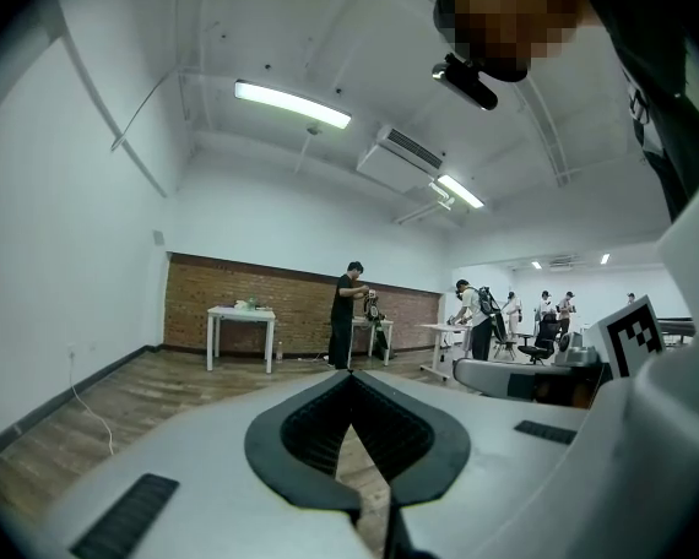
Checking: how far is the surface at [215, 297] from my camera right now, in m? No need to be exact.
2.37 m from the camera.
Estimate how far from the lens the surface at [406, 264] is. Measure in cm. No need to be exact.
Looks like 387 cm.
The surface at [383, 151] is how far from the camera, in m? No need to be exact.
Roughly 1.92 m.
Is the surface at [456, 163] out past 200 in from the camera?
No
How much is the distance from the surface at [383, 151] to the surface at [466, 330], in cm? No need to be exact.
It comes to 270 cm.
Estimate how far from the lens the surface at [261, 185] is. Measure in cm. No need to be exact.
About 257 cm.
